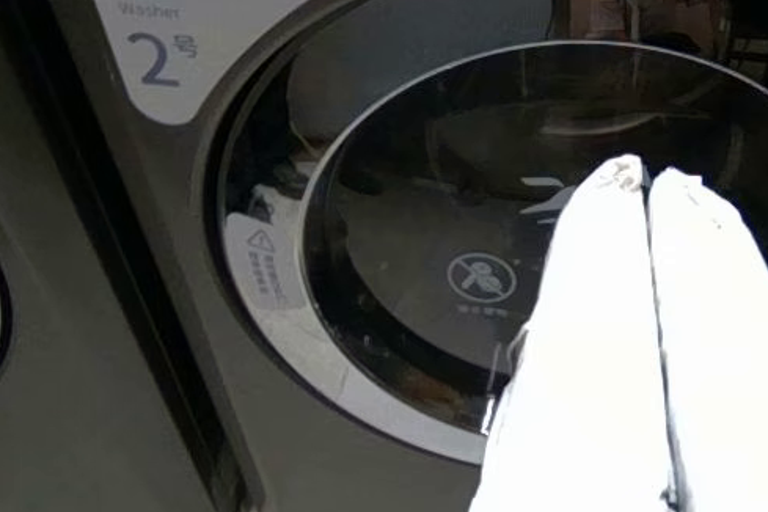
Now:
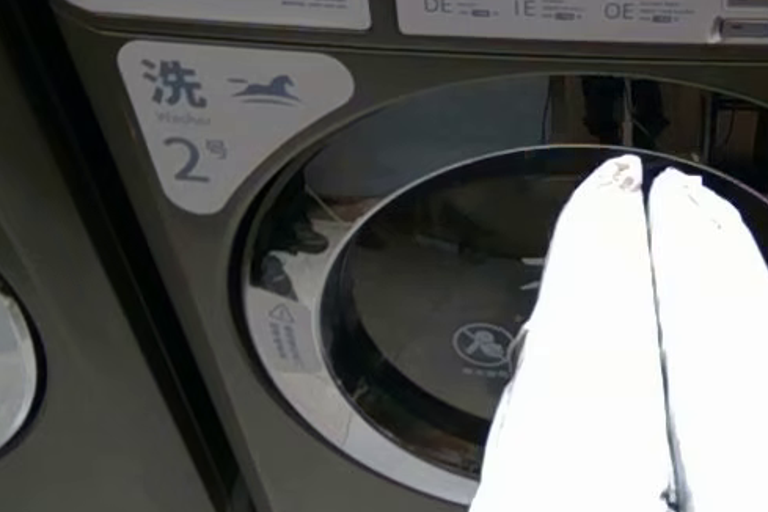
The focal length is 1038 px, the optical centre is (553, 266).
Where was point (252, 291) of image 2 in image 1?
[229, 216]
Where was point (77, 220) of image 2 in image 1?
[39, 139]
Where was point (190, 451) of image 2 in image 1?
[170, 407]
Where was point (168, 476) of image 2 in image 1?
[146, 433]
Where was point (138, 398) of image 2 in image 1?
[112, 344]
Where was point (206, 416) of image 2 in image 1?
[187, 371]
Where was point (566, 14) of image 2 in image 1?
out of view
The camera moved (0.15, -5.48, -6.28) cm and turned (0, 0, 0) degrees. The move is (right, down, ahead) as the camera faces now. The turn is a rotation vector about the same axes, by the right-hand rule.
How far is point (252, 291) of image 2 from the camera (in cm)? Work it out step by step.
In image 1: (229, 216)
Lens distortion: small
With the camera's turn undone = (229, 216) rotated by (0, 0, 0) degrees = (229, 216)
Parallax in y = 216 − 291 = -75 px
Pixels from centre = 216 − 266 = -50 px
Depth = (focal length × move down − pixels from centre × move ahead) ÷ parallax = (1038 × (-5.48) − (-50) × (-6.28)) ÷ (-75) = (-5688.24 − 314) ÷ (-75) = -6002.24 ÷ (-75) = 80.0 cm
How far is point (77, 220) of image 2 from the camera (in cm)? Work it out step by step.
In image 1: (39, 139)
Lens distortion: small
With the camera's turn undone = (39, 139) rotated by (0, 0, 0) degrees = (39, 139)
Parallax in y = 139 − 220 = -81 px
Pixels from centre = 139 − 266 = -127 px
Depth = (focal length × move down − pixels from centre × move ahead) ÷ parallax = (1038 × (-5.48) − (-127) × (-6.28)) ÷ (-81) = (-5688.24 − 797.56) ÷ (-81) = -6485.8 ÷ (-81) = 80.1 cm
